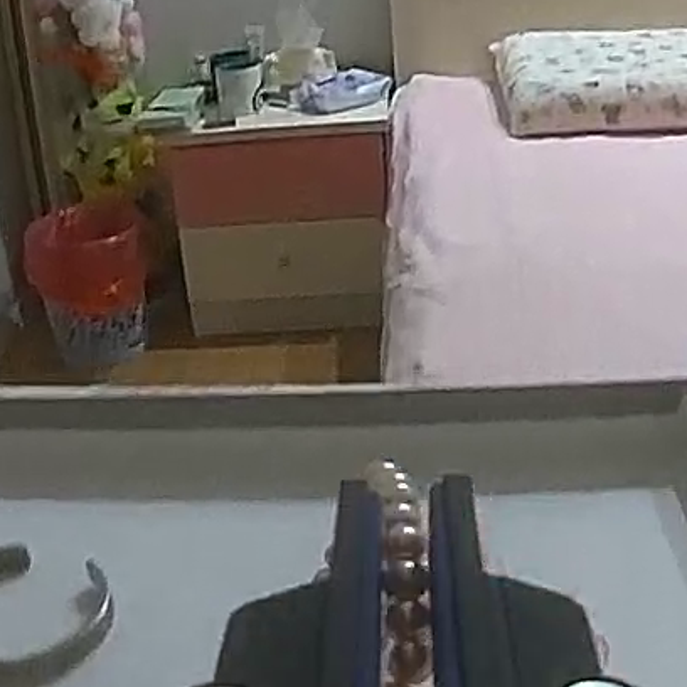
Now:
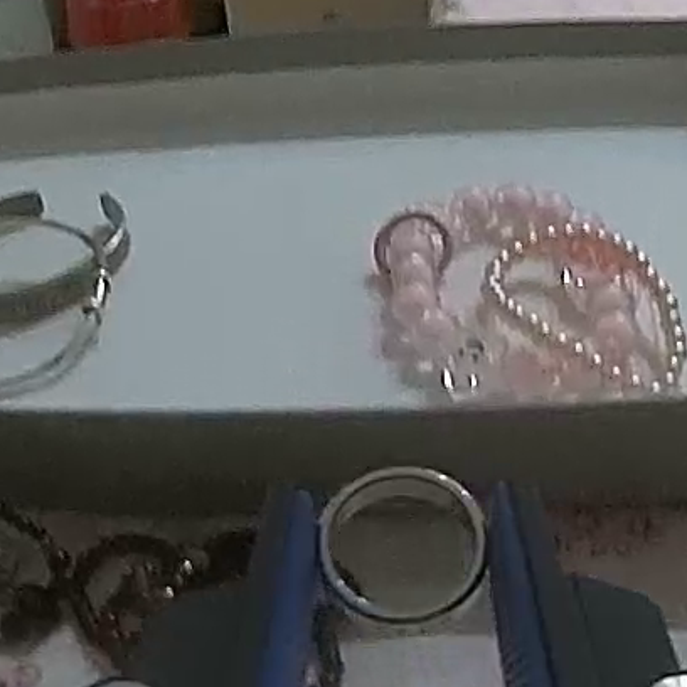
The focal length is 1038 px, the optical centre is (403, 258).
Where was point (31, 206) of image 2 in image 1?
[16, 560]
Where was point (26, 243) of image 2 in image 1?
[12, 604]
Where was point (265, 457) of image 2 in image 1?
out of view
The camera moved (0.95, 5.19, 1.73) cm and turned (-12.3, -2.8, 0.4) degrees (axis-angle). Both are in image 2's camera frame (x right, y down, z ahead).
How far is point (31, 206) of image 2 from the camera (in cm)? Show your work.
In image 1: (16, 560)
Lens distortion: too large to triangulate
Estimated depth ~ 35.0 cm
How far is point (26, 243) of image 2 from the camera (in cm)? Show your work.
In image 1: (12, 604)
Lens distortion: too large to triangulate
Estimated depth ~ 34.0 cm
